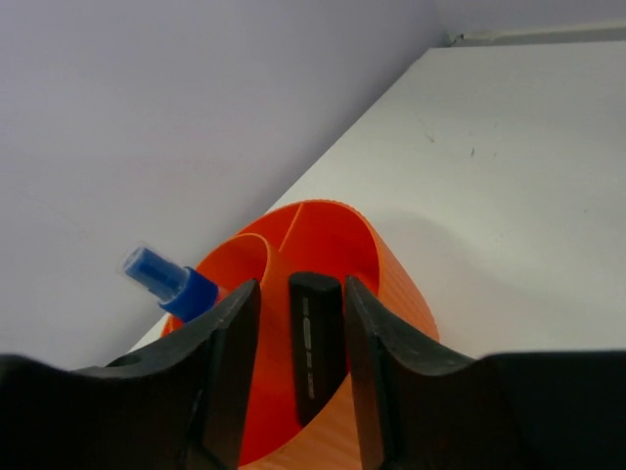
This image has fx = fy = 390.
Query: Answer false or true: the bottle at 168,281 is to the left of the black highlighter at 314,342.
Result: true
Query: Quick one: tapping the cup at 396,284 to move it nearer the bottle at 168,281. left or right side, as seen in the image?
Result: right
